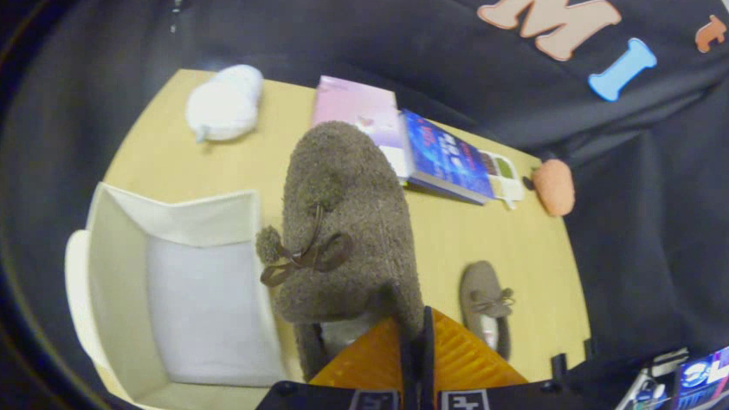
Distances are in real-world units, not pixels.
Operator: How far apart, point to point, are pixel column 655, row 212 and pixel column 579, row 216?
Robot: That's roughly 38.4 cm.
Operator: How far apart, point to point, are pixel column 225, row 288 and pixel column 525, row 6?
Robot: That's roughly 90.9 cm.
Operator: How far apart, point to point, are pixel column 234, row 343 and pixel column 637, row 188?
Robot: That's roughly 138.1 cm.
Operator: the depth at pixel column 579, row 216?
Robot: It's roughly 101.9 cm from the lens.
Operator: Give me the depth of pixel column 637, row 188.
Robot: It's roughly 75.2 cm from the lens.
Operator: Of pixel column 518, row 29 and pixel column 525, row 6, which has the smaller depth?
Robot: Pixel column 525, row 6, by the look of it.
